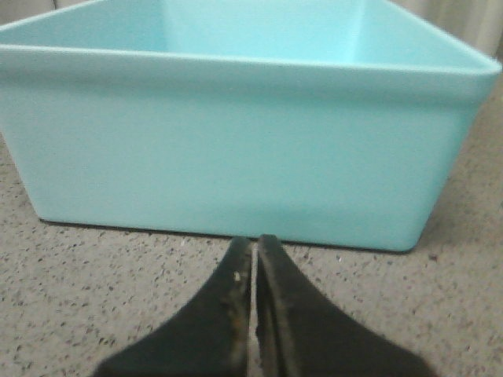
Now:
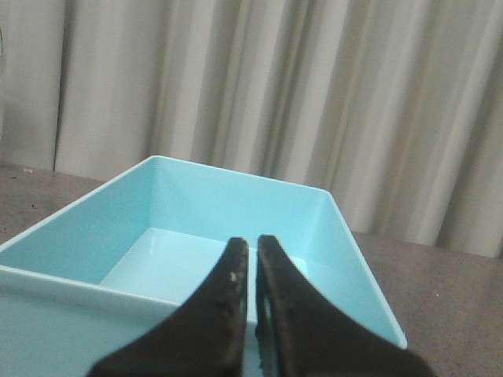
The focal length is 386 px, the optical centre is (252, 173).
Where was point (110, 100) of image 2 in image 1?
out of view
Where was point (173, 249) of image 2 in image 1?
hidden
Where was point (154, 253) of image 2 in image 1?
hidden
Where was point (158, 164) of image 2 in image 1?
out of view
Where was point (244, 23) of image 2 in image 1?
out of view
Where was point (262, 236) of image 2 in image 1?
moved
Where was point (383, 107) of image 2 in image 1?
out of view
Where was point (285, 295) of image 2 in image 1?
on the gripper
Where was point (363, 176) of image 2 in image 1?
out of view
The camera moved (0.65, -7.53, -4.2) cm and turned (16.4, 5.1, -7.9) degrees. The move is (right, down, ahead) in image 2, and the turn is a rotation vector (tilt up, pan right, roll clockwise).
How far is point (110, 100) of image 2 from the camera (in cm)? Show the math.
In image 1: out of view, so can't triangulate
Depth by eye: about 64.9 cm
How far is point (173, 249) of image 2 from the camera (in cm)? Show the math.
In image 1: hidden, so can't triangulate
Depth by eye: about 48.7 cm
